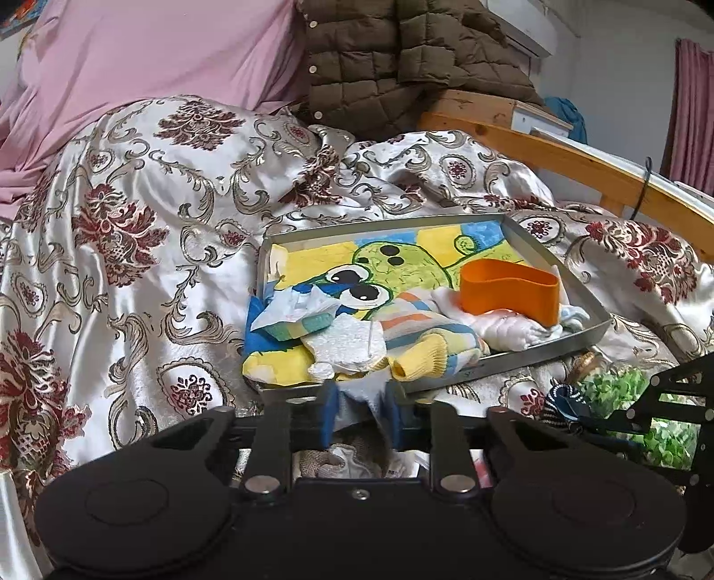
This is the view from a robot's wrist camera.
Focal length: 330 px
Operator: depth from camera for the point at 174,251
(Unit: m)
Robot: The depth is 0.415 m.
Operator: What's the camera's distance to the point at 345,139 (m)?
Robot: It's 0.673 m away.
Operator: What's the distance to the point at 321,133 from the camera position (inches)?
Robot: Its depth is about 25.4 in.
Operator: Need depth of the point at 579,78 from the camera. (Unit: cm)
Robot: 181.7 cm, roughly.
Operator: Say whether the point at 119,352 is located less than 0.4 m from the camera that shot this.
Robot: Yes.
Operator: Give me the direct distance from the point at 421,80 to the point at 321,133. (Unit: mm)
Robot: Approximately 266 mm.
